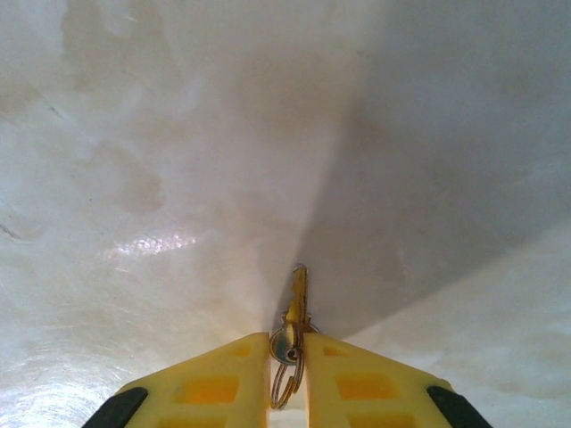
- Quick one: depth of pixel column 220, row 377?
- ~71 mm
- what depth is pixel column 137, row 86 at
- ~67 mm
- Could you estimate how far pixel column 236, row 111 is from the camera?
- ~69 mm
- Is pixel column 496, row 81 more distant from the camera than 30 mm?
- yes
- Camera distance of pixel column 177, row 143?
- ~71 mm
- What's the depth to pixel column 515, row 371?
- ~95 mm
